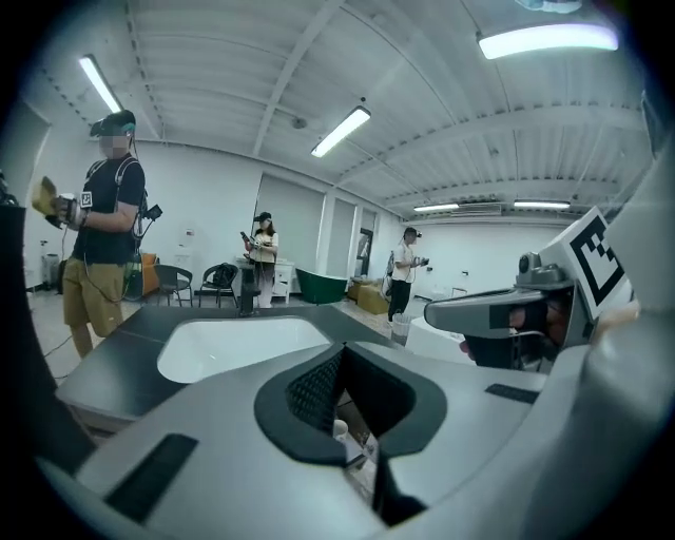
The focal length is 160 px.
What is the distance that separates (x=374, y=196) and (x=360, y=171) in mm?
1437

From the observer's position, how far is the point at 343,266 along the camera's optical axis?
424.1 centimetres

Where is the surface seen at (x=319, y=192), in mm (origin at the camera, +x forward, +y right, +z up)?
(3598, -485, 1808)

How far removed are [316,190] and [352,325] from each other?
142.60 inches

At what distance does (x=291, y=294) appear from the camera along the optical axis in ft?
11.18

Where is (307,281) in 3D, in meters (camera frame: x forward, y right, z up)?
(2.951, -0.598, -0.252)

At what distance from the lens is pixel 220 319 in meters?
0.45

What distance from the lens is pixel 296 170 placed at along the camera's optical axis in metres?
2.90

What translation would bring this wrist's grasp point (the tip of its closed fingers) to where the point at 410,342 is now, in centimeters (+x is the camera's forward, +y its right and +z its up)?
(106.4, 57.8, -55.9)

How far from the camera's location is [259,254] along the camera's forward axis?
6.565ft

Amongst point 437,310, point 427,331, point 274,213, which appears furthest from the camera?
point 274,213

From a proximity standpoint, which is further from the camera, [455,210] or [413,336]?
[455,210]

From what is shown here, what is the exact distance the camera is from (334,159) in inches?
108.39

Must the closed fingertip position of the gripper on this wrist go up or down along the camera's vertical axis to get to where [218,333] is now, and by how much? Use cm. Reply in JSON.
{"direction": "down", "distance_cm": 15.6}

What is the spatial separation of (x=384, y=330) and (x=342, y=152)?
309.1cm

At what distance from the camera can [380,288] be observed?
3.16 metres

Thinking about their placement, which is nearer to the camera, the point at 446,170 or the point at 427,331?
the point at 427,331

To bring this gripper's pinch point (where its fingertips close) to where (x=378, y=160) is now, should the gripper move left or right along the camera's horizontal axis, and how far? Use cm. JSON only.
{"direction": "right", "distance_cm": 62.0}

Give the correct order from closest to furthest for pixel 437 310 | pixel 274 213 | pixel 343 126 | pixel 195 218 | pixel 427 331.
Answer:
pixel 437 310 < pixel 427 331 < pixel 343 126 < pixel 195 218 < pixel 274 213

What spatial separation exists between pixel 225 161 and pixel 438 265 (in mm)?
5867

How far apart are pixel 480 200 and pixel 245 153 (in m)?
5.21

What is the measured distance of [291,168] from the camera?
9.268 feet

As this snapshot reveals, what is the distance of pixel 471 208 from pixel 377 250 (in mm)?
2839

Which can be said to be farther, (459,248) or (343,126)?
(459,248)

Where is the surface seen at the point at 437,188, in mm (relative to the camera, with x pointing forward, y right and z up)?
(3075, 2225, 1811)

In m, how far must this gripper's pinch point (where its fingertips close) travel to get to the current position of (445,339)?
1.20

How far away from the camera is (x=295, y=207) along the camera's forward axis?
3.33m
